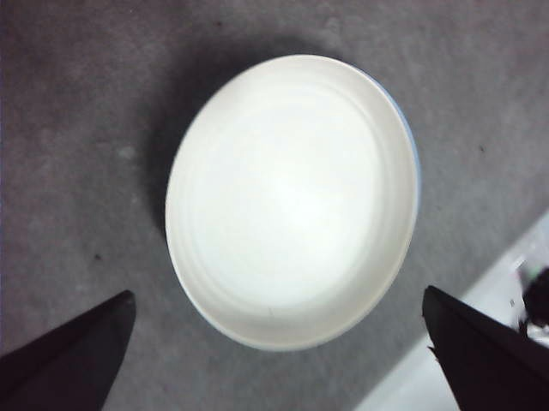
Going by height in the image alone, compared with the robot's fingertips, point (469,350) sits lower.
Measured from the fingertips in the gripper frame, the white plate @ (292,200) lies 0.7 cm right, 2.7 cm down and 16.8 cm forward.
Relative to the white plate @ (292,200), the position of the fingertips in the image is lower.
